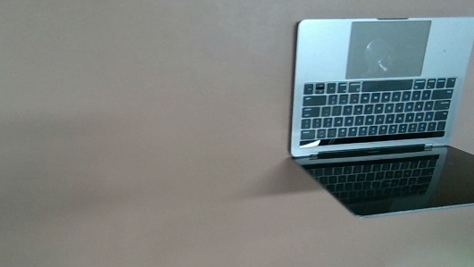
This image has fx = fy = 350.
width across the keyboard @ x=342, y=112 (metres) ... 0.100
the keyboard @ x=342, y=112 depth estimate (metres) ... 0.564
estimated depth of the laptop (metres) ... 0.556
